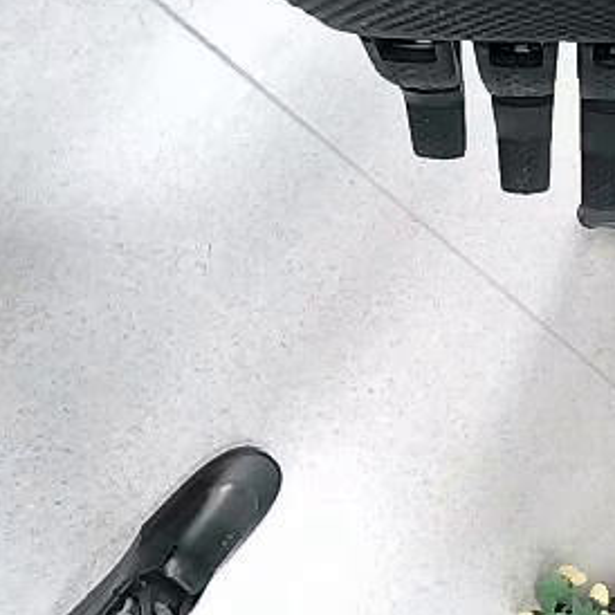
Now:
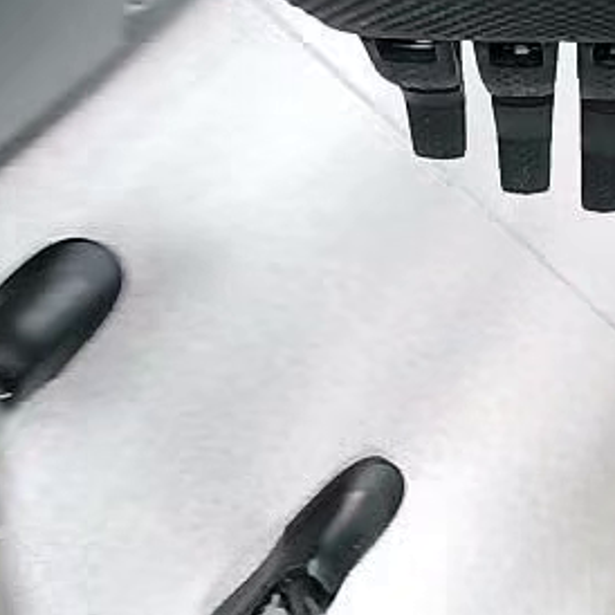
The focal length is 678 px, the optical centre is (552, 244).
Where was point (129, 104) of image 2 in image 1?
out of view
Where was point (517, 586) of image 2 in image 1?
[407, 569]
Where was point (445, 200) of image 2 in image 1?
[325, 174]
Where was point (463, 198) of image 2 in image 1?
[346, 172]
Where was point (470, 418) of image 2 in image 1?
[352, 401]
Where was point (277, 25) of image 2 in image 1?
out of view
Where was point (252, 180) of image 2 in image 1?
[89, 151]
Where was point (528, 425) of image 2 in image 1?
[417, 405]
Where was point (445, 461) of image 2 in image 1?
[325, 446]
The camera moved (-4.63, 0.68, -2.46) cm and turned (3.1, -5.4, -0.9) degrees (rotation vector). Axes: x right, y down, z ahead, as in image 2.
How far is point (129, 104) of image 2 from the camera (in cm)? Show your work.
Same point in image 1: out of view, so can't triangulate
Estimated depth ≈ 53.2 cm
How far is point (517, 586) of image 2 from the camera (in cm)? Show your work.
Same point in image 1: (407, 569)
Lens distortion: small
Without the rotation = (407, 569) rotated by (-3.1, 5.4, 0.9) degrees = (464, 608)
Shift in x = 464 − 517 = -53 px
Pixels from centre = 464 − 552 = -88 px
Depth = (focal length × move right − pixels from centre × move ahead) ÷ shift = (678 × (-4.63) − (-88) × (-2.46)) ÷ (-53) = (-3139.14 − 216.48) ÷ (-53) = -3355.62 ÷ (-53) = 63.3 cm
